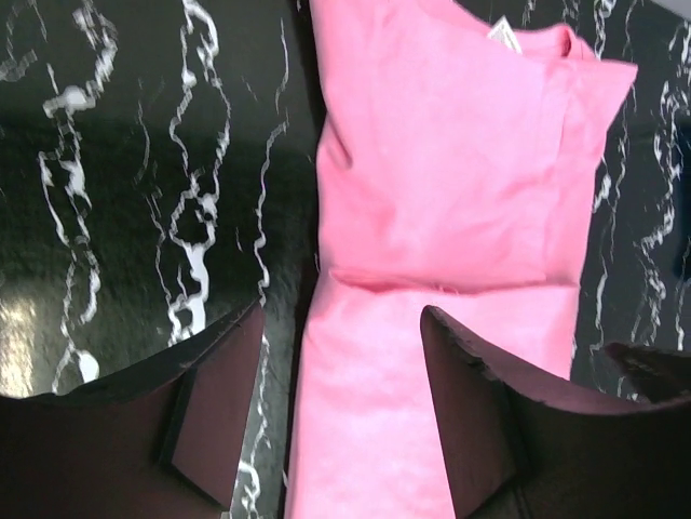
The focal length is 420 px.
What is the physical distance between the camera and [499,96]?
0.315 metres

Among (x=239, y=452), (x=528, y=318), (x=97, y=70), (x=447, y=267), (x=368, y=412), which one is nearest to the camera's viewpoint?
(x=239, y=452)

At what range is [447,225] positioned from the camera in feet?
0.988

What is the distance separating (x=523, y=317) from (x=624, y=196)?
178mm

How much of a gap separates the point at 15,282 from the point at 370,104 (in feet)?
0.719

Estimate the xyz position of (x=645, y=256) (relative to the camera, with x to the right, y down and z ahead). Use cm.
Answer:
(29.6, -0.7, 41.3)

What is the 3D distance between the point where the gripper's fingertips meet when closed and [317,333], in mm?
113

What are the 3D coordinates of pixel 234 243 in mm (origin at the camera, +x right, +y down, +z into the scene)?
(-65, -11, 245)

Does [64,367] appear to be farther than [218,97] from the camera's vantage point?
No

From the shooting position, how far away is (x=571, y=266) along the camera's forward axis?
0.347 meters

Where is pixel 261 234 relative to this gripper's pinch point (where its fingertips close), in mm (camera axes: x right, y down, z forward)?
(-49, -37, 102)

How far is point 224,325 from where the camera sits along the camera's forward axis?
120 mm

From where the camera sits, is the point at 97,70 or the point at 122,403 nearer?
the point at 122,403

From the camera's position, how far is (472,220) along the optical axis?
31.0 cm

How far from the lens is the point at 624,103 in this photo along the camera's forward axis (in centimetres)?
38.8

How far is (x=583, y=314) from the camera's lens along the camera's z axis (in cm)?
37.8

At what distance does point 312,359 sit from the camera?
26.0 cm

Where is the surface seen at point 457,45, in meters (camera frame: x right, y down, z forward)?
(0.078, -0.154, 0.296)

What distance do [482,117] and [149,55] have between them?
0.223 meters

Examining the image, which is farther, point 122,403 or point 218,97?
point 218,97

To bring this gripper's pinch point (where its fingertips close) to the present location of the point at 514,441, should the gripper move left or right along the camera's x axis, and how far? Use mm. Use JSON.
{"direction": "right", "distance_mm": 30}

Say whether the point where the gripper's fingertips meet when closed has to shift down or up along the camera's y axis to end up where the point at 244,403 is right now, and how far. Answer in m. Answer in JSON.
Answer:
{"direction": "down", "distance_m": 0.023}

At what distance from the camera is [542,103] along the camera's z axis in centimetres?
33.2

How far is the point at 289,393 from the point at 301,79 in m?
0.194

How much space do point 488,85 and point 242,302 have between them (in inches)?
9.26

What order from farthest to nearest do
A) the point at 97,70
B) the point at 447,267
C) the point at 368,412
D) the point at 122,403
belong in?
the point at 447,267 > the point at 368,412 > the point at 97,70 > the point at 122,403

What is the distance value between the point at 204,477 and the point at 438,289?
0.711 ft
